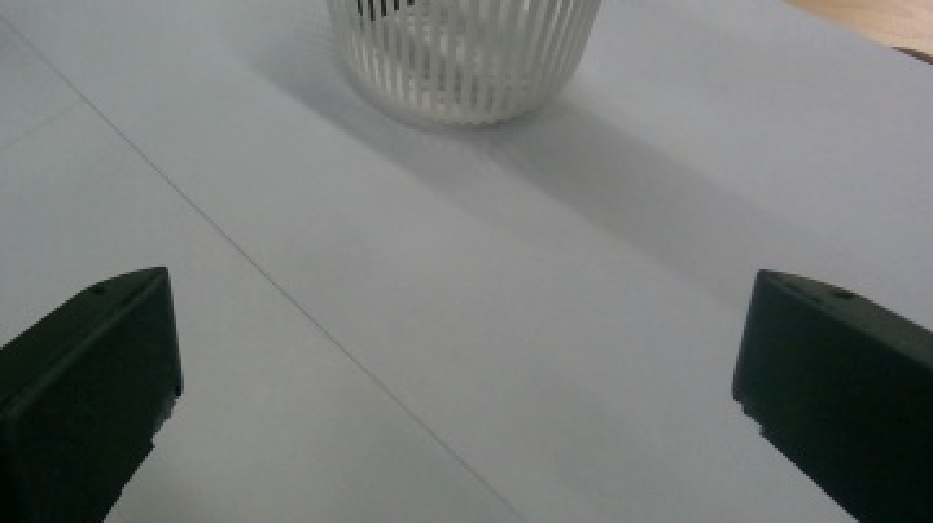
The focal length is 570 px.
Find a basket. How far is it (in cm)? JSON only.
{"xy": [465, 47], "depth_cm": 22.1}
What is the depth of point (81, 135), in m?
0.274
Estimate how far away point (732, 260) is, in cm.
22.5
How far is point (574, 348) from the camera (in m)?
0.209
